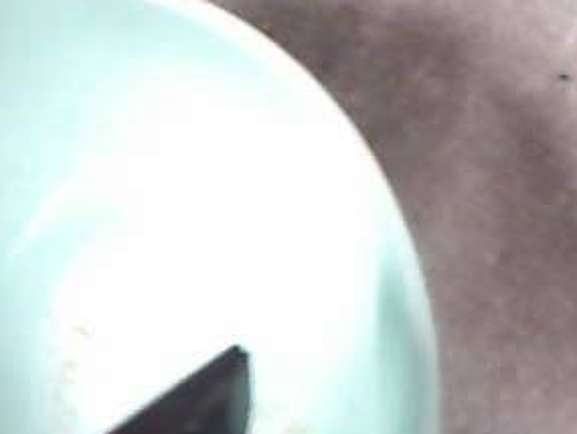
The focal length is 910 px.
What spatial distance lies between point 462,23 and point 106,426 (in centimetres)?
10.3

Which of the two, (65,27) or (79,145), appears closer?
(65,27)

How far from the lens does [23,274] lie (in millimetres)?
189

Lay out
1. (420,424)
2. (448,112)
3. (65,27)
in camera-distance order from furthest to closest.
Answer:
(448,112) > (65,27) > (420,424)

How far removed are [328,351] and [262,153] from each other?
3.9cm

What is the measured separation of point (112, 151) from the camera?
0.18 m

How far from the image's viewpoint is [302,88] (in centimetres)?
13.5

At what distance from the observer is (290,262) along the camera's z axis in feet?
0.58

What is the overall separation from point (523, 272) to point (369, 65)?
50mm

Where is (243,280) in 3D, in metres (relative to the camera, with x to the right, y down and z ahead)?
(-0.008, 0.012, 0.180)

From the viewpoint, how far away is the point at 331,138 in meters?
0.14

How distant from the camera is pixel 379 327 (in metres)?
0.15

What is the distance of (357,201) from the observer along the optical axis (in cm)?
13.3

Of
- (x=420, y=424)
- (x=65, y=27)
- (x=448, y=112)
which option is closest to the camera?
(x=420, y=424)

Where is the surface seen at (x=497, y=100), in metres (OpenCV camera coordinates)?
(0.039, -0.022, 0.167)

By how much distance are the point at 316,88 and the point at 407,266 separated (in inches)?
1.19

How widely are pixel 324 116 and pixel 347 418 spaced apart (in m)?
0.06

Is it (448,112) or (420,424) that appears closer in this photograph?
(420,424)

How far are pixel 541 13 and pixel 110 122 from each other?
0.08 meters

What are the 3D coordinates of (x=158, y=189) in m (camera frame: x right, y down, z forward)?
(-0.025, -0.006, 0.186)

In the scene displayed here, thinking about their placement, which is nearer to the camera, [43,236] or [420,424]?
[420,424]

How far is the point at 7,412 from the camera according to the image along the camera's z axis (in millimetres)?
191

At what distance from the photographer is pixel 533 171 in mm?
164
